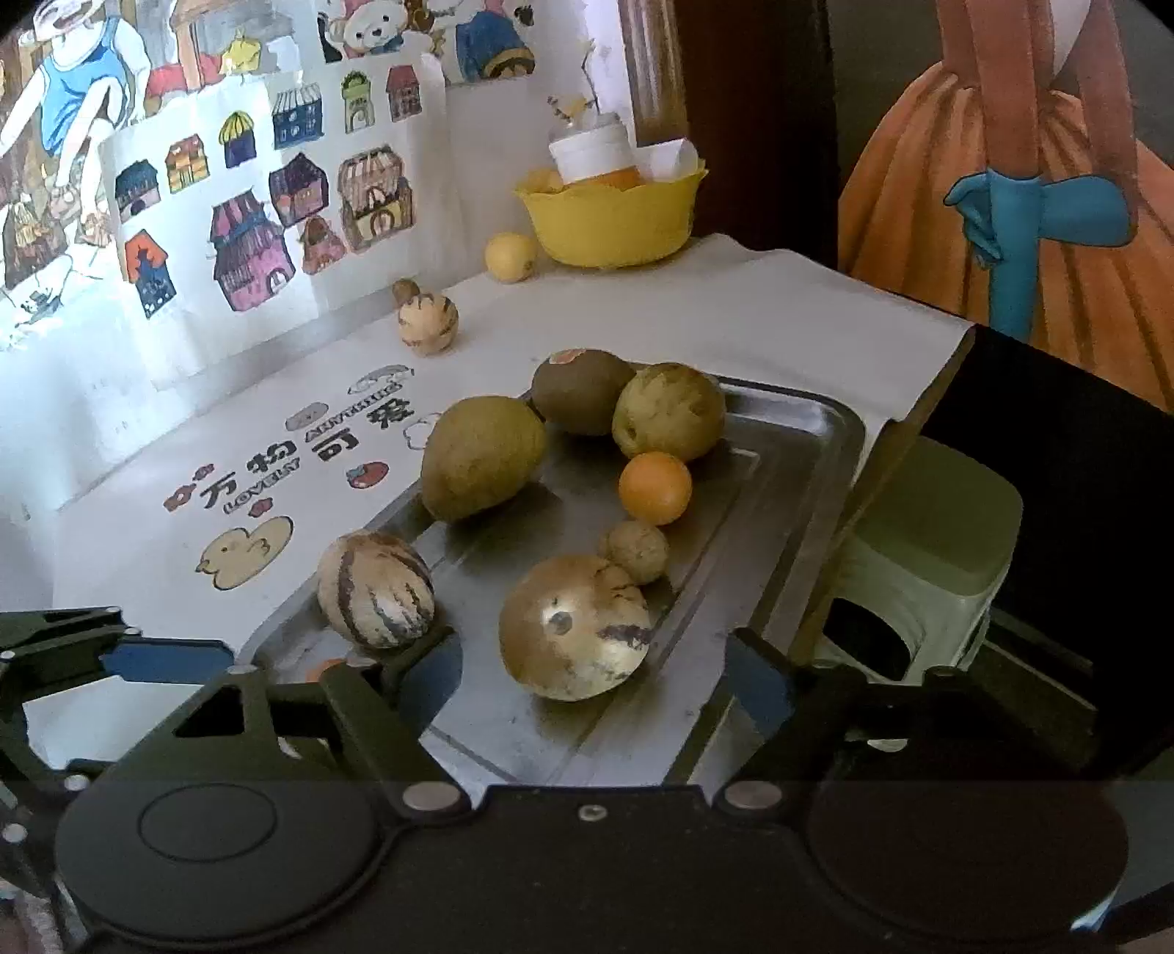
Does the width of the large yellow-green fruit @ (486, 445) exceed 4 centimetres? (yes/no)
Yes.
What is the distance between the kiwi @ (577, 385) and the striped beige melon @ (373, 581), measured point to point (cm)?
14.8
Which is further into the scene, the kiwi @ (577, 385) or the striped beige melon @ (373, 581)?
kiwi
In three-dimensional space, how far apart are the metal tray @ (748, 544) and the large yellow-green fruit @ (486, 445) (cm)?
12.6
